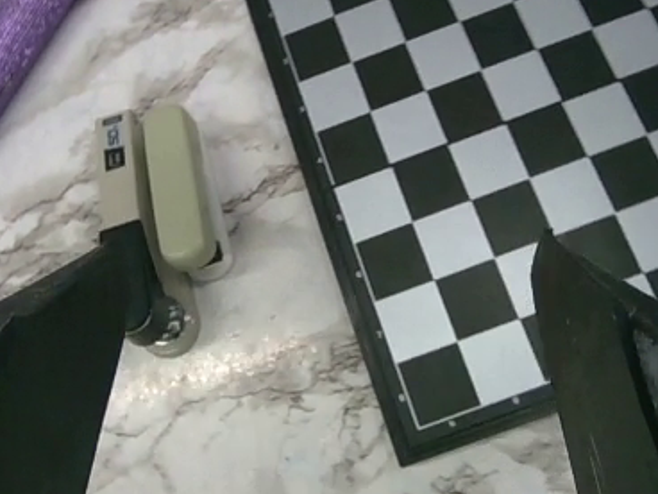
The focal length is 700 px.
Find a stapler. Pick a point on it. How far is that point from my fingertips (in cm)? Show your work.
Where the fingertips would meet: at (330, 263), depth: about 14.9 cm
Stapler: at (161, 212), depth: about 39.8 cm
Ahead = object depth - fingertip depth = 39.8 - 14.9 = 24.9 cm
Right of the fingertips: about -10.6 cm
Down from the fingertips: about 0.4 cm
Distance = sqrt(ahead^2 + right^2 + down^2) = sqrt(24.9^2 + (-10.6)^2 + 0.4^2) = 27.1 cm
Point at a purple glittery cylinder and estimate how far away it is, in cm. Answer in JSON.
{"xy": [25, 15], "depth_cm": 47.0}
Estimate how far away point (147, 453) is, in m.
0.407
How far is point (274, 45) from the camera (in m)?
0.450
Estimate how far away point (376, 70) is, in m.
0.434
